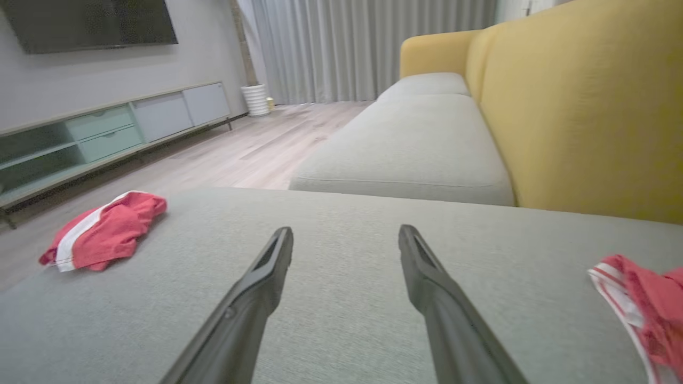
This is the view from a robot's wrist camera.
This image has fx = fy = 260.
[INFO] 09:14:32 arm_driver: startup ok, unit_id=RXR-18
Estimate the distance from the camera to the low cabinet at (x=106, y=133). Give it in inches. A rough figure will do. Number only. 70
What's the camera's distance to the folded garment at (x=101, y=230), in inches? A rough figure will do. Number only. 16
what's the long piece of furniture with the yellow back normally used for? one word Sitting
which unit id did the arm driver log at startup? The logged unit id is RXR-18.
If I'm looking through this camera, how far away is pixel (x=336, y=24), in inches? A rough figure will do. Number only. 131
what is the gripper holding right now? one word Nothing
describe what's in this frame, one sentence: A gripper is over a grey sofa seat with a crumpled red and white cloth on either side, and a low cabinet, a wall-mounted screen and grey curtains are in the background.
Tell me the distance between the low cabinet at (x=106, y=133) and the folded garment at (x=101, y=230). Give it in inches. A rough figure will do. Number only. 78
